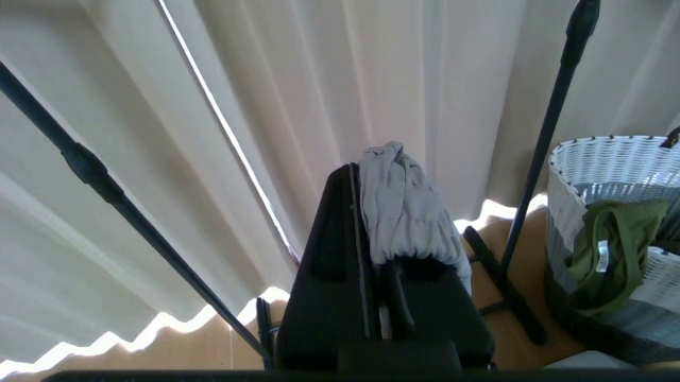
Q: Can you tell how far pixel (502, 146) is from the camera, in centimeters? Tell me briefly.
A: In camera coordinates, pixel (502, 146) has a depth of 95.2 cm.
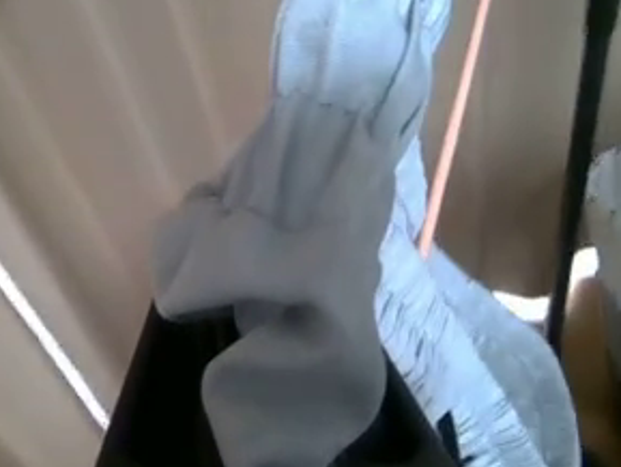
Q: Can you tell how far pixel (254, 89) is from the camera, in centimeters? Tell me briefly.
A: In camera coordinates, pixel (254, 89) has a depth of 74.4 cm.
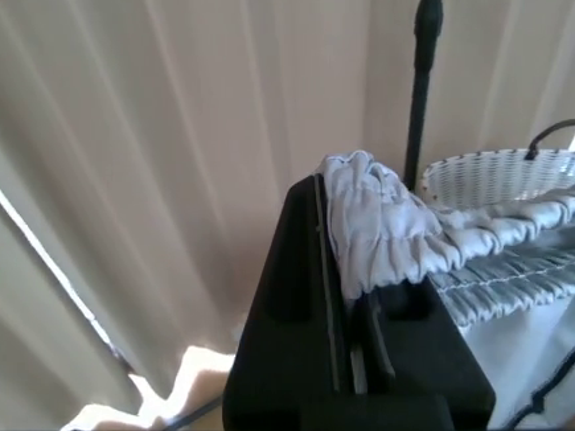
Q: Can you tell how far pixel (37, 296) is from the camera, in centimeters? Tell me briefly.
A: In camera coordinates, pixel (37, 296) has a depth of 70.6 cm.
